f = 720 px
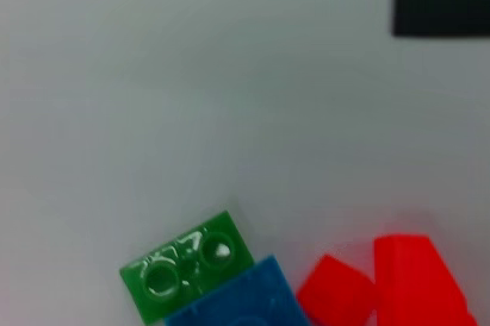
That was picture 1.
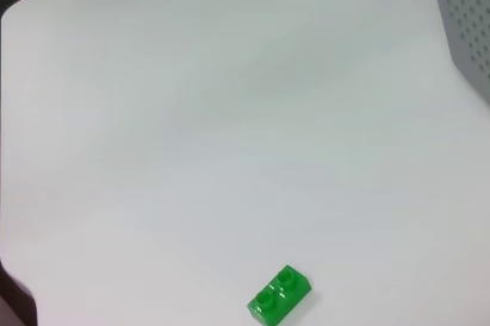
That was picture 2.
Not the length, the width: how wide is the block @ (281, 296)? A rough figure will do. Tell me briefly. I'd estimate 19 mm.
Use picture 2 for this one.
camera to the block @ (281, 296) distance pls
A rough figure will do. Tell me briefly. 376 mm, roughly.
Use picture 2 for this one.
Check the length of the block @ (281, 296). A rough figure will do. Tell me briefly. around 34 mm
